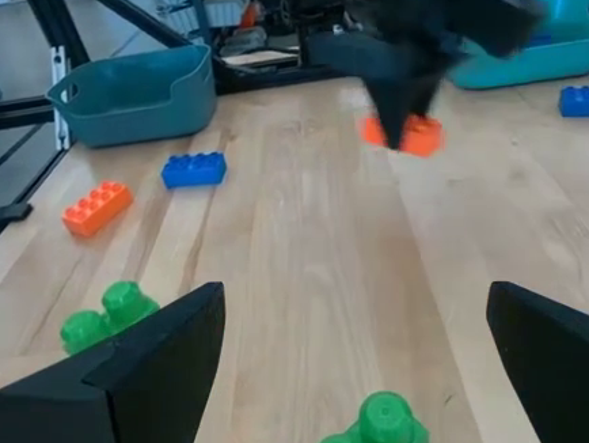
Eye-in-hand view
Query: In which direction, rightward or leftward from the camera, would a sideways sweep of the green block seen at x=386, y=439 bring it into contact with the orange brick seen at x=109, y=200?
[A] rightward
[B] leftward
Result: [B] leftward
Query: Of the two upright gridlines in a rule-of-thirds overlay, which one, left or right, is closer to the orange brick seen at x=109, y=200?
[A] right
[B] left
Result: [B] left
Query: Suppose a cable pulls the green block seen at x=386, y=439 and the orange brick seen at x=109, y=200 toward the lens at the same speed. Does the green block seen at x=386, y=439 arrive first?
[A] no
[B] yes
Result: [B] yes
